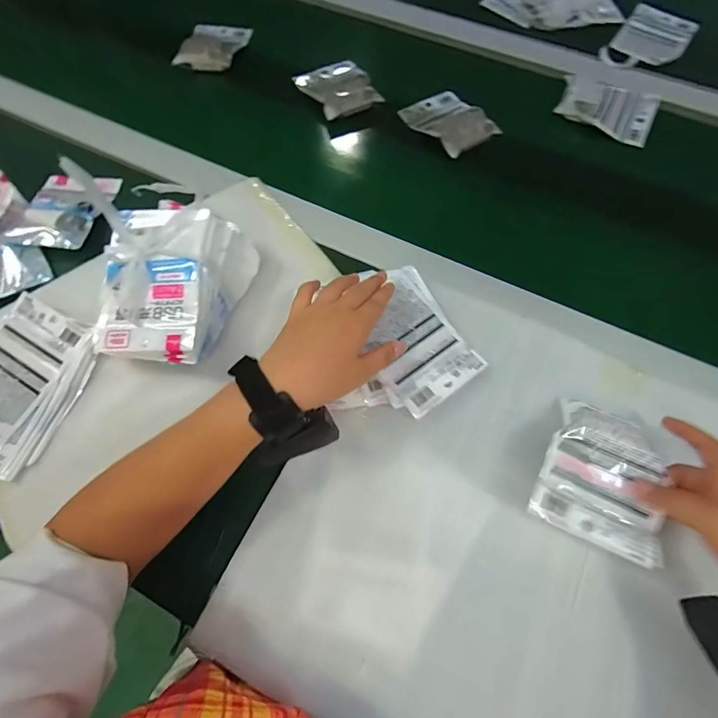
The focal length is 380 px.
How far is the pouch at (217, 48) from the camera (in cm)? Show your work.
Opposite edges: (171, 64), (252, 30)
Actual span ≈ 14.7 cm
Span in pixels = √((252 − 171)² + (64 − 30)²) = 88 px
Depth = focal length × actual span ÷ span in pixels = 380 × 14.7 ÷ 88 = 63.5 cm
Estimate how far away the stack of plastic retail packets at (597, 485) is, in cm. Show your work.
Opposite edges: (527, 505), (662, 556)
Actual span ≈ 12.6 cm
Span in pixels = √((662 − 527)² + (556 − 505)²) = 144 px
Depth = focal length × actual span ÷ span in pixels = 380 × 12.6 ÷ 144 = 33.2 cm
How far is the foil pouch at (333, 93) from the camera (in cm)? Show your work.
Opposite edges: (292, 79), (383, 100)
Actual span ≈ 14.3 cm
Span in pixels = √((383 − 292)² + (100 − 79)²) = 93 px
Depth = focal length × actual span ÷ span in pixels = 380 × 14.3 ÷ 93 = 58.4 cm
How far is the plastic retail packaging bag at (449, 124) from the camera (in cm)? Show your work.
Opposite edges: (397, 112), (501, 133)
Actual span ≈ 15.6 cm
Span in pixels = √((501 − 397)² + (133 − 112)²) = 106 px
Depth = focal length × actual span ÷ span in pixels = 380 × 15.6 ÷ 106 = 55.9 cm
